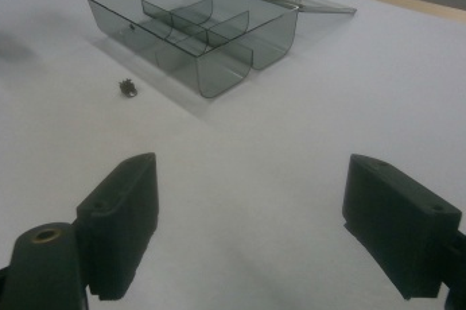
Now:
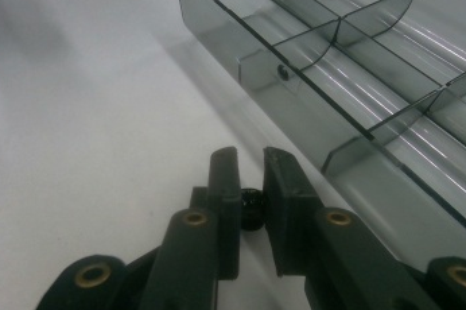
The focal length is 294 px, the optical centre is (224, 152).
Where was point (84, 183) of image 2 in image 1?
[52, 95]
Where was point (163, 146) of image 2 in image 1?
[91, 77]
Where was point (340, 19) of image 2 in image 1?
[171, 14]
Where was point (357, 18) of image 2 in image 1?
[182, 13]
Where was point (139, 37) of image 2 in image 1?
[75, 40]
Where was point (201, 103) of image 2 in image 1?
[110, 60]
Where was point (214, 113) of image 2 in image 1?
[117, 63]
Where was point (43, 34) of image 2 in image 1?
[18, 46]
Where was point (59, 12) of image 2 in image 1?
[26, 35]
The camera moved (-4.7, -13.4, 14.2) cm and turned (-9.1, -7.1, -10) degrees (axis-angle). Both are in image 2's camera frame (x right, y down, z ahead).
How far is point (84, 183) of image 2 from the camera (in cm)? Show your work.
In image 1: (52, 95)
Lens distortion: small
Without the rotation = (52, 95) rotated by (9.1, 7.1, 10) degrees = (107, 24)
Shift in y = 24 - 183 = -159 px
Pixels from centre = 24 - 152 = -128 px
Depth = (focal length · move down - pixels from centre · move ahead) / shift = (294 · (-13.4) - (-128) · 14.2) / (-159) = (-3939.6 - (-1817.6)) / (-159) = -2122 / (-159) = 13.3 cm
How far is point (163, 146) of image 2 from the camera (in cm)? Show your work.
In image 1: (91, 77)
Lens distortion: small
Without the rotation = (91, 77) rotated by (9.1, 7.1, 10) degrees = (145, 10)
Shift in y = 10 - 146 = -136 px
Pixels from centre = 10 - 152 = -142 px
Depth = (focal length · move down - pixels from centre · move ahead) / shift = (294 · (-13.4) - (-142) · 14.2) / (-136) = (-3939.6 - (-2016.4)) / (-136) = -1923.2 / (-136) = 14.1 cm
